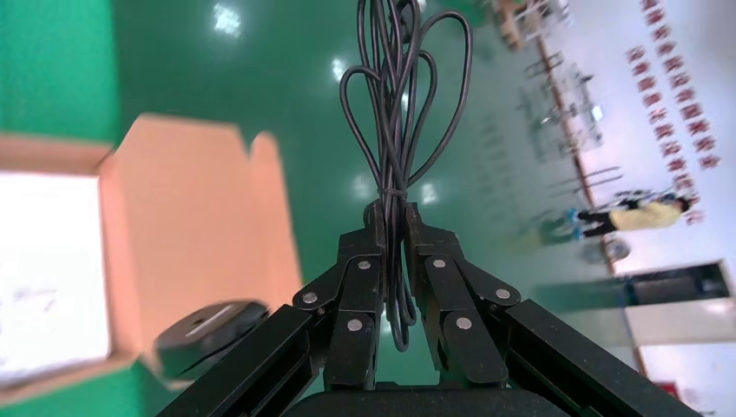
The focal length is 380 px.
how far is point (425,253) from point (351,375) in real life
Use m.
0.053 metres
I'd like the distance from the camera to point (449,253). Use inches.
4.7 inches
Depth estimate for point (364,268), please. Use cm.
11.3 centimetres
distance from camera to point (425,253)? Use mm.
119 millimetres
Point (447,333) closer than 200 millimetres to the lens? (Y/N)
Y
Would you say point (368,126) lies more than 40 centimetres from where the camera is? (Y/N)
Y
